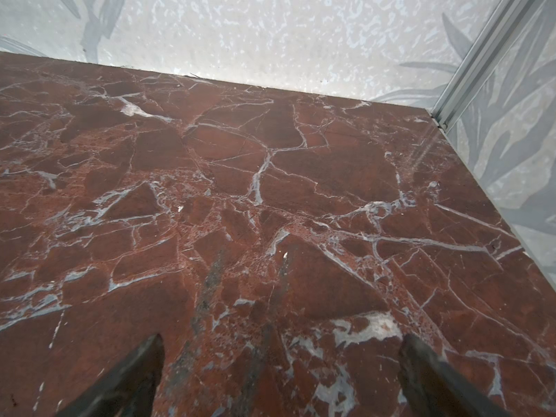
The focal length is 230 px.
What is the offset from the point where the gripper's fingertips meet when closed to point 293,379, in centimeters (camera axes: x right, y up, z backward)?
(1.0, -4.9, -5.1)

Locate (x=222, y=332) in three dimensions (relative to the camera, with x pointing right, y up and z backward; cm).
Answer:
(-3.7, -7.8, -15.6)

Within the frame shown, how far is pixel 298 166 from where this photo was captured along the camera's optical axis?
26.7 cm

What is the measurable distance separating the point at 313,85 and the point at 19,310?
429 millimetres

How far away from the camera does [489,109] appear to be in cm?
36.2

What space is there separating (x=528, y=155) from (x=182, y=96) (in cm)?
46.4

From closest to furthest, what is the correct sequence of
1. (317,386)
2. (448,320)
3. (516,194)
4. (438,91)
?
(317,386) < (448,320) < (516,194) < (438,91)

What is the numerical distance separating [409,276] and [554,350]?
0.367 ft

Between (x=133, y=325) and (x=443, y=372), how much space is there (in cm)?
16.7

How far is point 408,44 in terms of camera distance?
36.7cm

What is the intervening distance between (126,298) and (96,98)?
10.27 inches

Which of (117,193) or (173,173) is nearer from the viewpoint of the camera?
(117,193)

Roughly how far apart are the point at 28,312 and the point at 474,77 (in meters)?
0.581

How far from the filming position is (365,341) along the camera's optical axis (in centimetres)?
16.4

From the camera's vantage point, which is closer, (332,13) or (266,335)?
(266,335)

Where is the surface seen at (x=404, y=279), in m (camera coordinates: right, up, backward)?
(0.107, -0.056, -0.198)

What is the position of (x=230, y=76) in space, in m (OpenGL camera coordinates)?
(-0.079, 0.206, -0.395)

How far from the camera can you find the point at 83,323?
0.149m

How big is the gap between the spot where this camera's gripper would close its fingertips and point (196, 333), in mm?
84

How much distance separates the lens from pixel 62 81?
0.308m

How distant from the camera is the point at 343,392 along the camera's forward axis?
0.144 meters

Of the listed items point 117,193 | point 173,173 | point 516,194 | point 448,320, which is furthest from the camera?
point 516,194

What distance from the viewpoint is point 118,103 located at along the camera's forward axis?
296mm

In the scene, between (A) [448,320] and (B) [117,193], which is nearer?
(A) [448,320]

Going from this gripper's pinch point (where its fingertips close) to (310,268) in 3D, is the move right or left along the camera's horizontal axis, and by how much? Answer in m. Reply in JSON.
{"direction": "right", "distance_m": 0.028}

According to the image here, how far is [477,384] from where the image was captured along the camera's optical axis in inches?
6.17

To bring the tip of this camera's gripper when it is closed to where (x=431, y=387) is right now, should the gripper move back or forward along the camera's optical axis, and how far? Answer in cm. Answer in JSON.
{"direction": "back", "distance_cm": 2.1}
